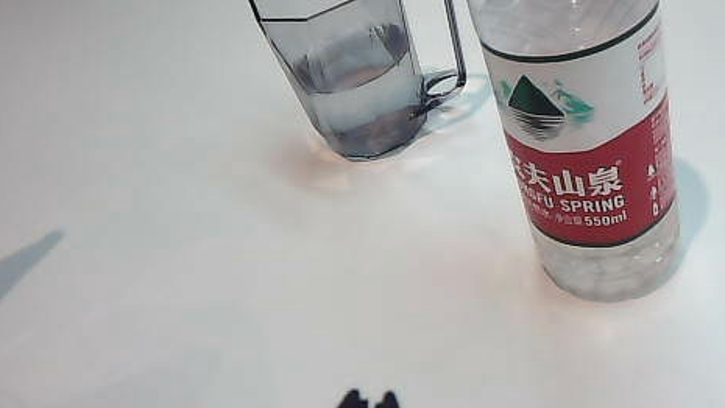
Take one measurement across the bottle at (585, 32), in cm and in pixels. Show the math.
Actual span: about 5.7 cm
Edges: (483, 44), (659, 25)
Span in pixels = sqrt((659 - 483)^2 + (44 - 25)^2) = 177 px
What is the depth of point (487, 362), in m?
0.300
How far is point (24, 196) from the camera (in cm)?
49.9
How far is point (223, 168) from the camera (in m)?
0.461
